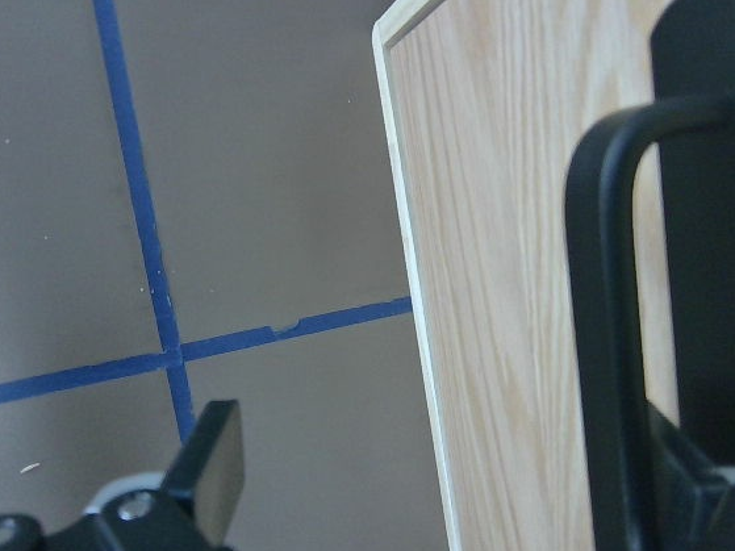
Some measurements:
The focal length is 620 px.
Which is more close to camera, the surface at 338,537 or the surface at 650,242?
the surface at 650,242
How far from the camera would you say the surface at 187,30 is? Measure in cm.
roughly 32.3 cm
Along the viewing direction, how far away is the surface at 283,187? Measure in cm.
roughly 34.2 cm
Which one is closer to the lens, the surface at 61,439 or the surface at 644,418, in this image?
the surface at 644,418
